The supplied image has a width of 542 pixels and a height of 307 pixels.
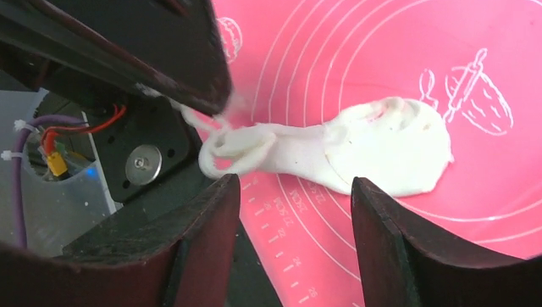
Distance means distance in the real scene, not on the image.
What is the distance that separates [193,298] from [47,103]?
12.50 inches

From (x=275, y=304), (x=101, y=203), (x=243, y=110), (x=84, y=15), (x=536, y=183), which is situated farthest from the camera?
(x=101, y=203)

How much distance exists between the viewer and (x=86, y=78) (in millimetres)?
258

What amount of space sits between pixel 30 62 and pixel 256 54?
0.137 metres

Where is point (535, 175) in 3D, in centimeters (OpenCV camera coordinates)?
(13.8, 1.1, 18.1)

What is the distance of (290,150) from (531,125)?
13.3 centimetres

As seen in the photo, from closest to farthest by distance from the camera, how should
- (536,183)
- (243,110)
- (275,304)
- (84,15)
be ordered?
(84,15)
(536,183)
(275,304)
(243,110)

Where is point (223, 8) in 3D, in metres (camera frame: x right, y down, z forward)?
(-0.037, -0.116, 0.294)

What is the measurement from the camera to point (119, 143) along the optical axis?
0.283m

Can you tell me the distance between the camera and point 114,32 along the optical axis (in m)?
0.098

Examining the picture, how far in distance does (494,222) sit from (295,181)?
0.373ft

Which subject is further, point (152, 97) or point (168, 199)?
point (152, 97)

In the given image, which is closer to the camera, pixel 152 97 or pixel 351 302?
pixel 351 302

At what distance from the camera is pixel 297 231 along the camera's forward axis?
22.2cm

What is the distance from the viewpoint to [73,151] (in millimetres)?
305

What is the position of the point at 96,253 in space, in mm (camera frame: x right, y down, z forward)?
(-35, 20, 77)

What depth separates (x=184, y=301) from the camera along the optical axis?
8.0cm

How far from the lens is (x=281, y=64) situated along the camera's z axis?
25.9cm

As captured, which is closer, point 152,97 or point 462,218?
point 462,218

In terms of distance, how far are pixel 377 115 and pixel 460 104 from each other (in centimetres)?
4.8

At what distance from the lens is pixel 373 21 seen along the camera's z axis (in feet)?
0.789

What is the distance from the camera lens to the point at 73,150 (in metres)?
0.305

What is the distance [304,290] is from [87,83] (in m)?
0.198
